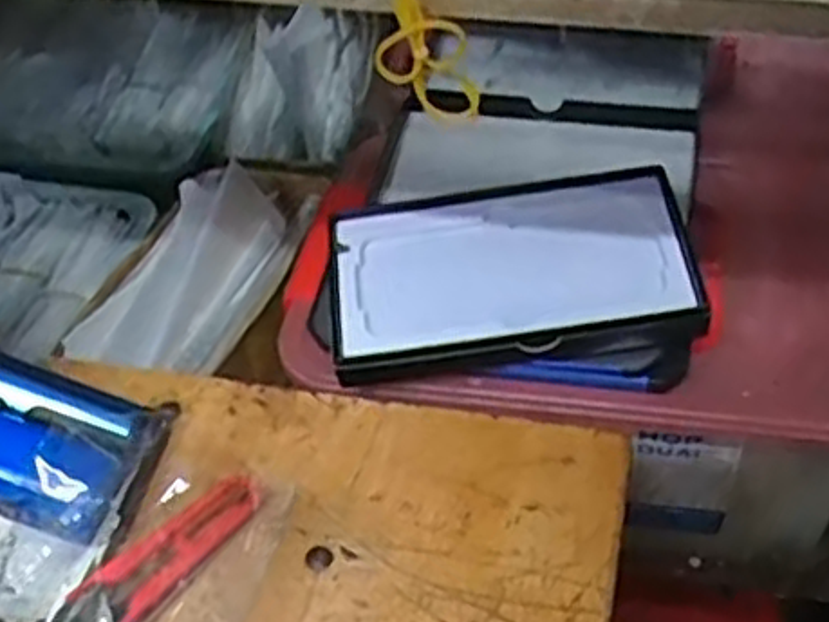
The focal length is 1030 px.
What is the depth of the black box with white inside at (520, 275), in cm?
51.2
